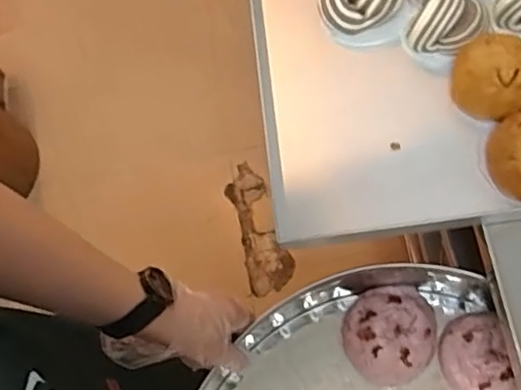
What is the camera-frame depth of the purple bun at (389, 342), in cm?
68.2
